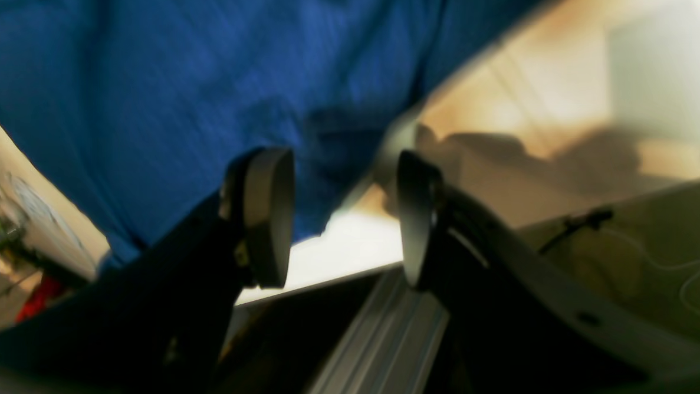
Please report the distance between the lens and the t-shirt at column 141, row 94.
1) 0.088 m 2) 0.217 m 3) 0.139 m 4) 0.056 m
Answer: 2)
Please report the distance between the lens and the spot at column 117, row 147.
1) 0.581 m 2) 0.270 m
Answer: 2)
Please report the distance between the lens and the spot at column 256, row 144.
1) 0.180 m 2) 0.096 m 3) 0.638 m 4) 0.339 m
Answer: 1)
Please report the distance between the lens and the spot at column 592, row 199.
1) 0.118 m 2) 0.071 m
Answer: 1)
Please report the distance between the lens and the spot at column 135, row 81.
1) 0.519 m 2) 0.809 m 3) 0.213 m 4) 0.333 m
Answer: 3)
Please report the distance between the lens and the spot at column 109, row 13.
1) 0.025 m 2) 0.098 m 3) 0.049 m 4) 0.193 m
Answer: 4)
